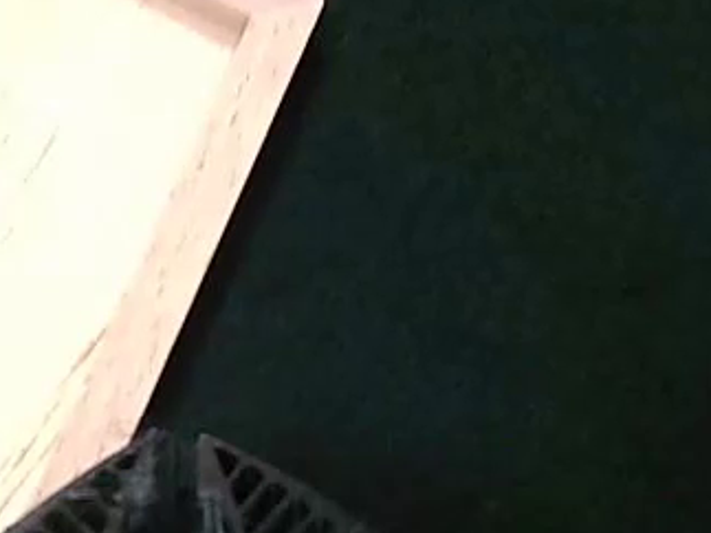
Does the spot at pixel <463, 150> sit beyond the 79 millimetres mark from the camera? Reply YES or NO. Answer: YES
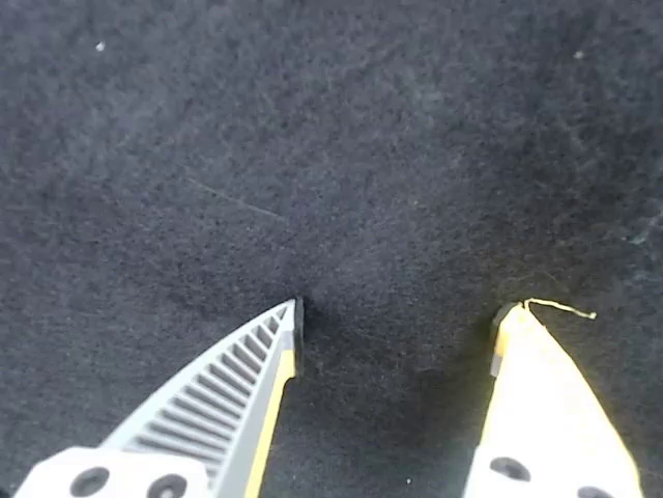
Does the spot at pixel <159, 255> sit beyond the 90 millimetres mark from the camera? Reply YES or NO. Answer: YES
